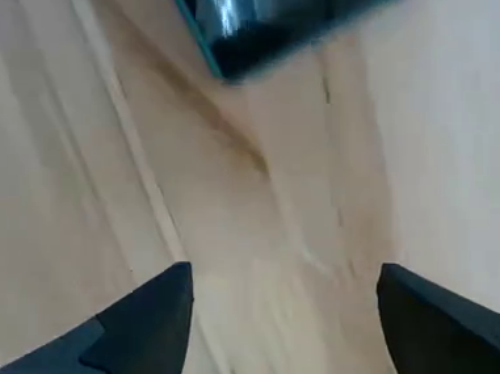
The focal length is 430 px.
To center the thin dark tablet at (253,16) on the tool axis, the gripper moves 12 mm to the left and 69 mm up.
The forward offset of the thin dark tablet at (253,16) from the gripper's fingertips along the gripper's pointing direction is 90 mm.
